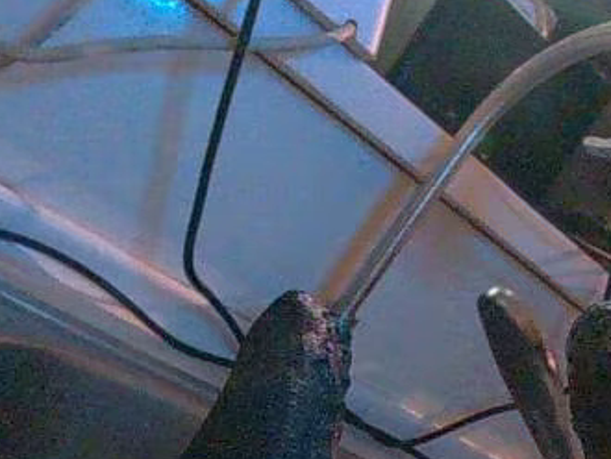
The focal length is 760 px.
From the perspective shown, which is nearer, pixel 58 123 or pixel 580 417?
pixel 580 417

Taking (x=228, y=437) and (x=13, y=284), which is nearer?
(x=228, y=437)

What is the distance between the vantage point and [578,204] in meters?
0.670

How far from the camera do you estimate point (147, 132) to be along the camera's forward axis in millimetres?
523

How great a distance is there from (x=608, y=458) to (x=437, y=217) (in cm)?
53.1

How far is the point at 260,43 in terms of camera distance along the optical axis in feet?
1.660

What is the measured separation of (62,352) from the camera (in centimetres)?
43.0

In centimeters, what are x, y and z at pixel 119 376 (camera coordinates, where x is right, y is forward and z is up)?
(-11.2, 45.3, -9.0)

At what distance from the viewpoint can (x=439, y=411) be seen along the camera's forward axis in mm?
660

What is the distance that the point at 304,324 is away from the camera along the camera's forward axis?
3.64 inches

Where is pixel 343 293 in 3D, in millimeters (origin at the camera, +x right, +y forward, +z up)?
(27, 541, -48)

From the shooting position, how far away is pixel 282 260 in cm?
57.1

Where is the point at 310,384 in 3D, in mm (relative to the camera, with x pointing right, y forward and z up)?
(0, 80, -17)

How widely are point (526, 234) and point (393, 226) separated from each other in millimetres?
152

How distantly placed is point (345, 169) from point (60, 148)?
0.199 metres

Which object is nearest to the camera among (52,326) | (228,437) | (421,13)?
(228,437)

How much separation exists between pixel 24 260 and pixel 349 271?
23.2 cm

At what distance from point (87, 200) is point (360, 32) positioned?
0.216m

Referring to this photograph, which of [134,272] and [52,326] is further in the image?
[134,272]

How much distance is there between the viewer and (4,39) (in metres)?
0.476

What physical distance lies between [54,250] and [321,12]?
236 millimetres

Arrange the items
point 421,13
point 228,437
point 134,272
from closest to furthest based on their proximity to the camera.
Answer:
point 228,437, point 134,272, point 421,13

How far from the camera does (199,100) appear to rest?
53.2 centimetres
